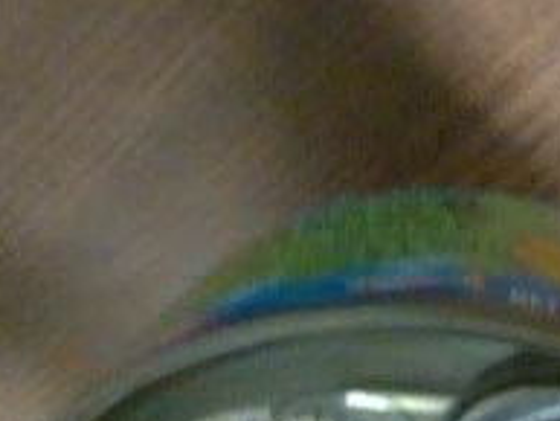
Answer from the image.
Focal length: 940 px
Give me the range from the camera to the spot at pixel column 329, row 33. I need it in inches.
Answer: 4.4 in
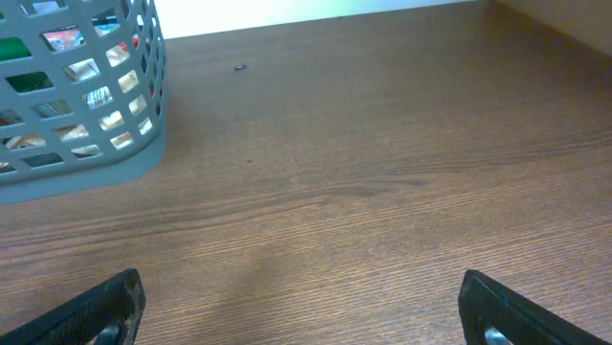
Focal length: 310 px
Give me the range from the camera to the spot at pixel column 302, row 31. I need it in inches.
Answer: 21.4 in
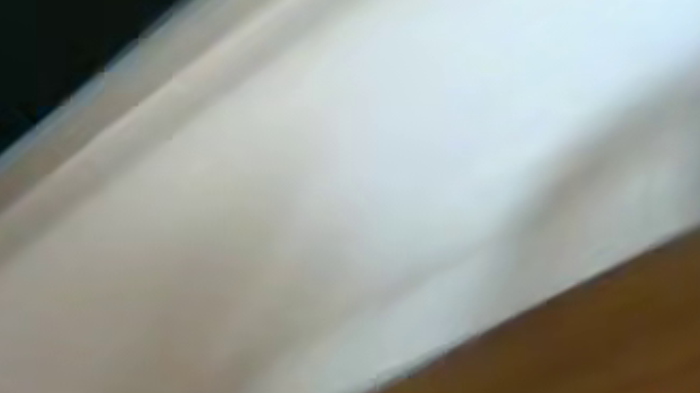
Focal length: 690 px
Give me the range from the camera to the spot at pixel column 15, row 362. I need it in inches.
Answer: 21.6 in
